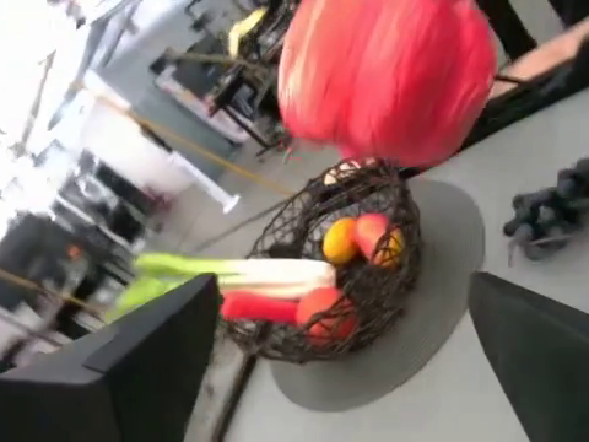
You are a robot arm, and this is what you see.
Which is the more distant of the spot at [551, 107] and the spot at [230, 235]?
the spot at [230, 235]

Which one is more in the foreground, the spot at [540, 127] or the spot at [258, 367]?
the spot at [540, 127]

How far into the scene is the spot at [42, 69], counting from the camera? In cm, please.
497.8 cm

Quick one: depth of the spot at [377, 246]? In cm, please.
39.3 cm

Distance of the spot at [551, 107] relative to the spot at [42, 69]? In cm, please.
592.0 cm

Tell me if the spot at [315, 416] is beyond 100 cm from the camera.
no

